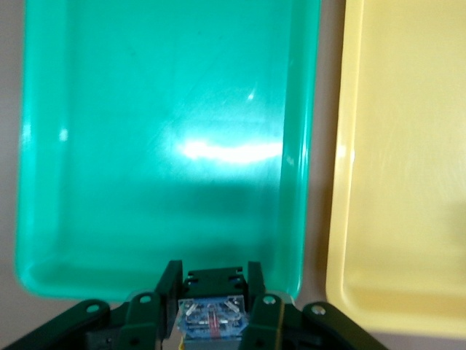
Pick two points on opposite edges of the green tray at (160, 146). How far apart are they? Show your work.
True span ≈ 24.4 cm
Edge pixels: (21, 142), (307, 154)
Span in pixels = √((307 - 21)² + (154 - 142)²) = 286 px
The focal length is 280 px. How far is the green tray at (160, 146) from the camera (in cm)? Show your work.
Distance = focal length · true span / span in pixels = 280 · 24.4 / 286 = 23.9 cm
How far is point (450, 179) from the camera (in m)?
0.256
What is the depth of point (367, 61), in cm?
25.6
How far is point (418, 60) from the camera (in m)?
0.254
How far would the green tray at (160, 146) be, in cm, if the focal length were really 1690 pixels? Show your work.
Distance = focal length · true span / span in pixels = 1690 · 24.4 / 286 = 144.2 cm
